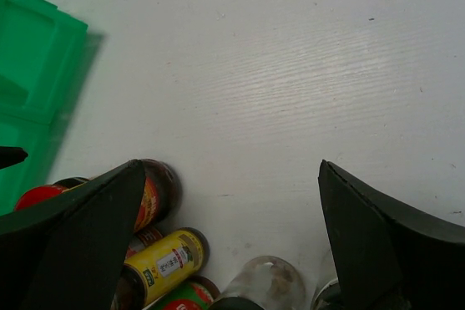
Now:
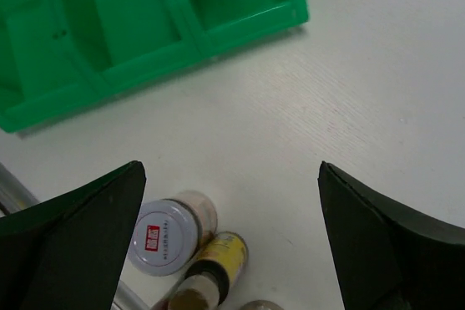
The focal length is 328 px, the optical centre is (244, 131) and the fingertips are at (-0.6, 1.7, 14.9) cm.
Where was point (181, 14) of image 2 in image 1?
out of view
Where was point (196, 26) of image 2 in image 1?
[9, 108]
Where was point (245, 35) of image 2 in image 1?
[54, 79]
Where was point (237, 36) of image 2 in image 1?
[49, 86]
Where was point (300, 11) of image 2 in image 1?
[71, 25]
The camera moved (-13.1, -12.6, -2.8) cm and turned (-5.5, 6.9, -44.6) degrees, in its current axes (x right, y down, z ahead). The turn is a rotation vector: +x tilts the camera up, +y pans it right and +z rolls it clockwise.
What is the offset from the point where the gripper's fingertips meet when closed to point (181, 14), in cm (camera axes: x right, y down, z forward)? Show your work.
In image 1: out of view, so can't triangulate
Depth ≈ 31.1 cm
Right of the camera = (x − centre x) × depth / focal length = (181 − 244) × 31.1 / 328 = -6.0 cm
Down from the camera = (y − centre y) × depth / focal length = (14 − 131) × 31.1 / 328 = -11.1 cm
Offset = (right, down, depth) − fingertips = (-6.0, -11.1, 31.1) − (-0.6, 1.7, 14.9) = (-5.4, -12.8, 16.2) cm
Between the fingers? no
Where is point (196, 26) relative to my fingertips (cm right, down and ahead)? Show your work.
In image 1: (9, 108)
Lens distortion: small
Corrected for the turn = (9, 108) rotated by (5.5, -6.9, 44.6) degrees = (47, -121)
Shift in x = 47 − 196 = -149 px
Pixels from centre = 47 − 244 = -197 px
Depth = (focal length × move right − pixels from centre × move ahead) / shift = (328 × (-13.1) − (-197) × (-2.8)) / (-149) = (-4296.8 − 551.6) / (-149) = -4848.4 / (-149) = 32.5 cm
Right of the camera = (x − centre x) × depth / focal length = (196 − 244) × 32.5 / 328 = -4.8 cm
Down from the camera = (y − centre y) × depth / focal length = (26 − 131) × 32.5 / 328 = -10.4 cm
Offset = (right, down, depth) − fingertips = (-4.8, -10.4, 32.5) − (-0.6, 1.7, 14.9) = (-4.2, -12.1, 17.6) cm
Between the fingers? no
